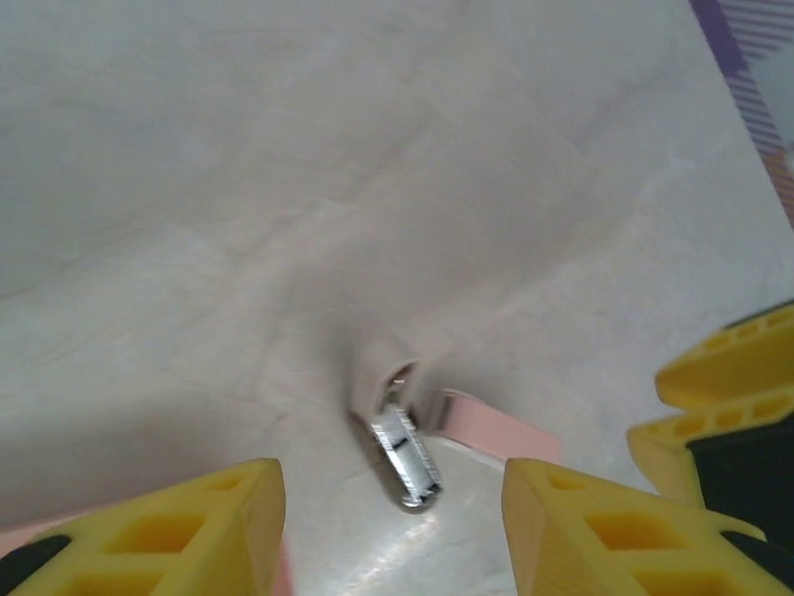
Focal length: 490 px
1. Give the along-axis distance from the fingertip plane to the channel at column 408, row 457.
11.4 cm
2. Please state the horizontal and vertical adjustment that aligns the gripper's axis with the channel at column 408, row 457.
Right: 0.9 cm and down: 10.3 cm
